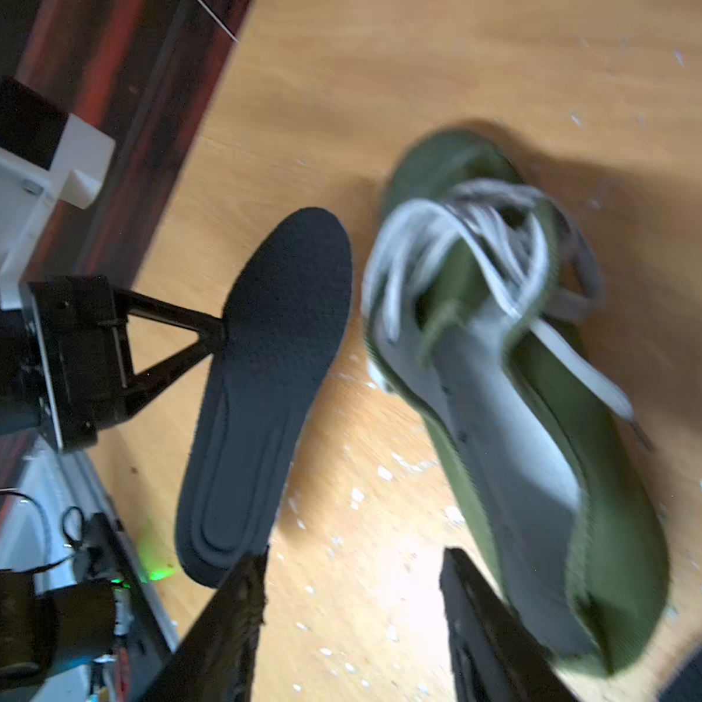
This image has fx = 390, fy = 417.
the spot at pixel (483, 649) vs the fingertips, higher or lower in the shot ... lower
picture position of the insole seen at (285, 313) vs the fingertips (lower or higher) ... higher
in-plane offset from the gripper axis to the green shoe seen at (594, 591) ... right: 0.092 m and down: 0.050 m
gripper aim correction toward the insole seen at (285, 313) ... left: 0.033 m and up: 0.001 m
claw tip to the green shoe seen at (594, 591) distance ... 0.109 m
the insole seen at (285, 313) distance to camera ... 0.233 m
